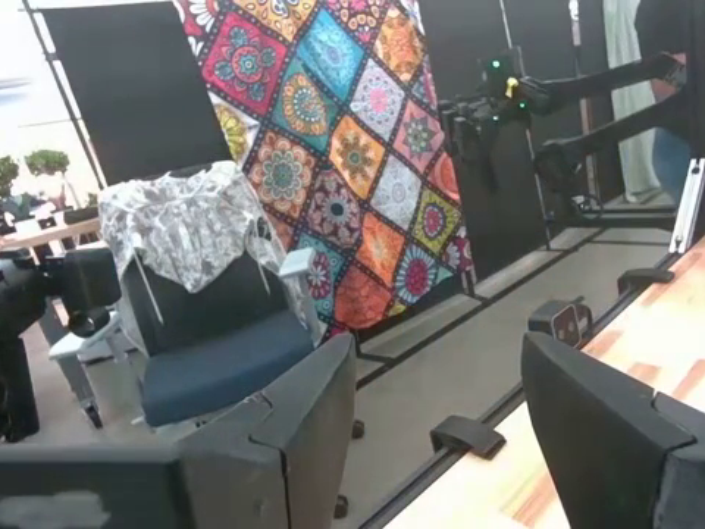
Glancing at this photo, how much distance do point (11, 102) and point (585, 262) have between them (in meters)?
3.395

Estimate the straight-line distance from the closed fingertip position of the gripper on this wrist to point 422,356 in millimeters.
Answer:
2239

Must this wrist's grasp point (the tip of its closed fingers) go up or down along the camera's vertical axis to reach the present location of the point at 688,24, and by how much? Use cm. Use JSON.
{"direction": "up", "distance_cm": 34.9}

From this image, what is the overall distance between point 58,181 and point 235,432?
3.126 m

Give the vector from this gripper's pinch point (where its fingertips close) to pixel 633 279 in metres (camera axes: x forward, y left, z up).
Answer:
(0.464, -0.335, 0.000)

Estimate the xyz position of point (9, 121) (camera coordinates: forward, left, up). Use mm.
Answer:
(2653, 1784, 749)

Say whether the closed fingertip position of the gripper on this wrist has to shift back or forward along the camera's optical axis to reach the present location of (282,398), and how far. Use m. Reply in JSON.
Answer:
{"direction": "back", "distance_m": 0.035}

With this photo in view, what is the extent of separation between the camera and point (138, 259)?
5.223 ft

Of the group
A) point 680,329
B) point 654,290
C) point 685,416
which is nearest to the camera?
point 685,416

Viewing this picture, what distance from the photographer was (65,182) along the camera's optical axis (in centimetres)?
273.8

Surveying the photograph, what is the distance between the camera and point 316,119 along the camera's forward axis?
2158 millimetres

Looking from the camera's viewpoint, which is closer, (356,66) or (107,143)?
(107,143)

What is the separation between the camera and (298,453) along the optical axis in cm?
6.4

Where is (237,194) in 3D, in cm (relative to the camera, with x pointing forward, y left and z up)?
(175.4, 40.7, 24.9)

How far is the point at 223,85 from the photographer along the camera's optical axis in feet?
6.352

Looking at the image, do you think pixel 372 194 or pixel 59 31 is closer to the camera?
pixel 59 31

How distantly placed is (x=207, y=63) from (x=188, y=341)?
41.67 inches

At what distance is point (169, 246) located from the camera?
1.631 m

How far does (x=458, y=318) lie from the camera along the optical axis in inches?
102.95

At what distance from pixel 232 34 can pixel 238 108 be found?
28.0 cm

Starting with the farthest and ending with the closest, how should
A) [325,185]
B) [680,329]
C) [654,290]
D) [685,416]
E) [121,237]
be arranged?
[325,185], [121,237], [654,290], [680,329], [685,416]

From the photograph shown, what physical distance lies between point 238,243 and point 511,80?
120.5cm

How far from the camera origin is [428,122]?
2540mm

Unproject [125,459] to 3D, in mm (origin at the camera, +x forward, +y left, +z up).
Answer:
(37, 17, -15)

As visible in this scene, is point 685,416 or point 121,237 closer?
point 685,416

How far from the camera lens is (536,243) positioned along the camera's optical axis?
322.9cm

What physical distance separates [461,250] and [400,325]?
22.75 inches
